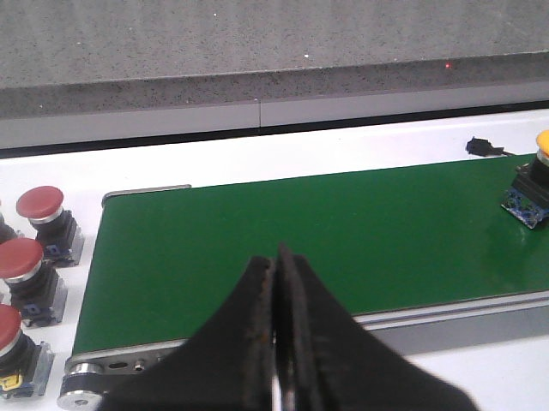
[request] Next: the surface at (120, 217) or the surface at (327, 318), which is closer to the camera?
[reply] The surface at (327, 318) is nearer the lens.
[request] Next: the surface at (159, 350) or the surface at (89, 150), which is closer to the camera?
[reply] The surface at (159, 350) is nearer the lens.
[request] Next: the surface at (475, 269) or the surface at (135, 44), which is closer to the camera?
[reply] The surface at (475, 269) is nearer the lens.
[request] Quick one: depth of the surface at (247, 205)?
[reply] 14.8 inches.
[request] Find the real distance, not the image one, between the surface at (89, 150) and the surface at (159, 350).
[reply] They're about 13.7 inches apart.
